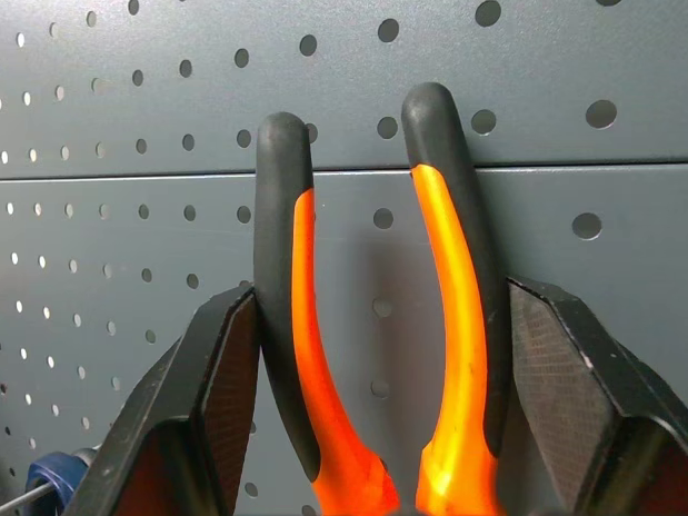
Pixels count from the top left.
Checking: how far is the spot at (40, 423) from my camera right now? (Unit: millimeters)

219 mm

Checking: how far is the pliers seen at (464, 323) from my camera right now? (Unit: millimeters)

86 mm

Checking: how far is the spot at (296, 429) from my camera right now? (Unit: millimeters)

86 mm

Checking: how far is the spot at (333, 142) from my camera right now? (Unit: millimeters)

124 mm

